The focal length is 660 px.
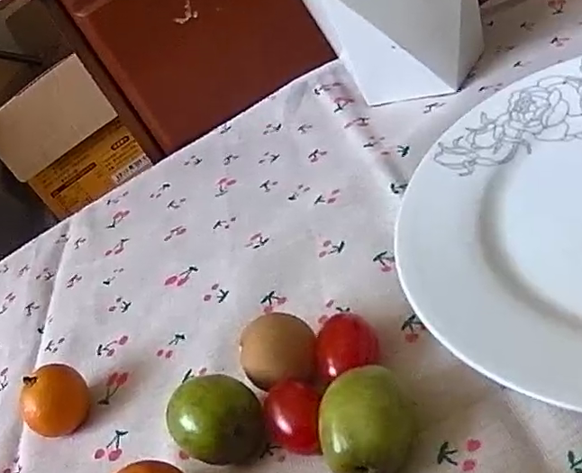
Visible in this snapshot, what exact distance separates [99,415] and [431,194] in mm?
161

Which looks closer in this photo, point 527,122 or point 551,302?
point 551,302

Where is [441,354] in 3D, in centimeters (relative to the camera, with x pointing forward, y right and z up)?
(21.0, 4.8, -3.7)

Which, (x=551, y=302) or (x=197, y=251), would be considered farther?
(x=197, y=251)

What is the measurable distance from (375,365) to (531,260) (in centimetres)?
6.4

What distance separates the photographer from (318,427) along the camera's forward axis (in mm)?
186

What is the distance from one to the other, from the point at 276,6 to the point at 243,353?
0.870ft

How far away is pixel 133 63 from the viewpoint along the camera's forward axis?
1.368 feet

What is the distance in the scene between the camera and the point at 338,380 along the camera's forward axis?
0.620ft

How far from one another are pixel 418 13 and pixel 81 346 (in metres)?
0.23

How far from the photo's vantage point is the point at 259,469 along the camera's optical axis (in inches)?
8.03

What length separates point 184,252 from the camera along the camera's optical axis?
0.34m

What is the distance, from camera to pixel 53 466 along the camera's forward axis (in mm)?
250

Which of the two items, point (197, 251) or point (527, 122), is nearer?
point (527, 122)

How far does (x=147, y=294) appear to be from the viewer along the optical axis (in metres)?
0.32

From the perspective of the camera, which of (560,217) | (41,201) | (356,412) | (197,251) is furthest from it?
(41,201)

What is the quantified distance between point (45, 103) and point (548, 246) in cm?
45.7

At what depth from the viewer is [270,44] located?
0.42 metres

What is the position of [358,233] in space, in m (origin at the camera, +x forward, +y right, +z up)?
(0.281, 0.028, 0.001)

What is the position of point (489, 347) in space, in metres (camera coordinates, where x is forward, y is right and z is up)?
(0.184, 0.057, -0.030)

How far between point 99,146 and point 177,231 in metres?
0.27

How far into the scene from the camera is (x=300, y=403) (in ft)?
0.66

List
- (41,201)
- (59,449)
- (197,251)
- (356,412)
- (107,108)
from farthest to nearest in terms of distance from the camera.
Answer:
(41,201), (107,108), (197,251), (59,449), (356,412)
